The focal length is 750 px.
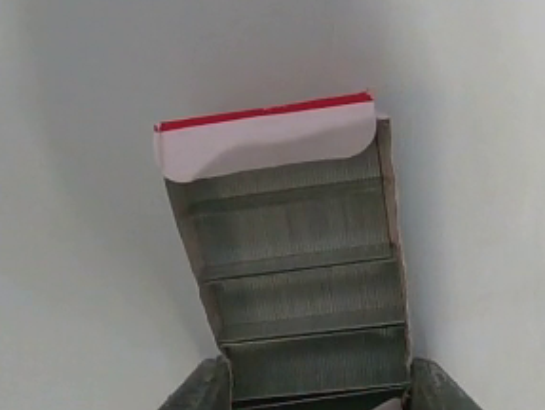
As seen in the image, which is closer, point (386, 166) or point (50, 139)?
point (386, 166)

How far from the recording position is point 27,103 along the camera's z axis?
0.476ft

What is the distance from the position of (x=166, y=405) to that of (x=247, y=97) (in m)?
0.057

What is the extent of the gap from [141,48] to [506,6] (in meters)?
0.064

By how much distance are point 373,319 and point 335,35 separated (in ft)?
0.166

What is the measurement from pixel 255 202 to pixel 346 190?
0.051ft

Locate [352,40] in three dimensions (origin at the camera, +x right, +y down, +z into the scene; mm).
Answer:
(14, -28, 132)

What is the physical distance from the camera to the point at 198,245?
13.2 cm

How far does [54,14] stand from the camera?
0.461 ft

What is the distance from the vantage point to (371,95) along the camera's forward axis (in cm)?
12.6

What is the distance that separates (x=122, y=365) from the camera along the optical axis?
6.09 inches

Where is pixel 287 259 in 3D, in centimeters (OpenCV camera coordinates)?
(0.3, 1.0, 13.1)

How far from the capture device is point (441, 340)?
0.467 ft

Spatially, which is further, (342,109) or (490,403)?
(490,403)

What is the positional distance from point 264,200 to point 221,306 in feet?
0.071

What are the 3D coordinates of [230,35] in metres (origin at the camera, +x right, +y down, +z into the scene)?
(-0.007, -0.029, 0.136)

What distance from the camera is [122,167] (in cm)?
14.5

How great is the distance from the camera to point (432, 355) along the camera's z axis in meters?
0.144

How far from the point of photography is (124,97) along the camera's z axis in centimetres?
14.2

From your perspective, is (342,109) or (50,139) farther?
(50,139)
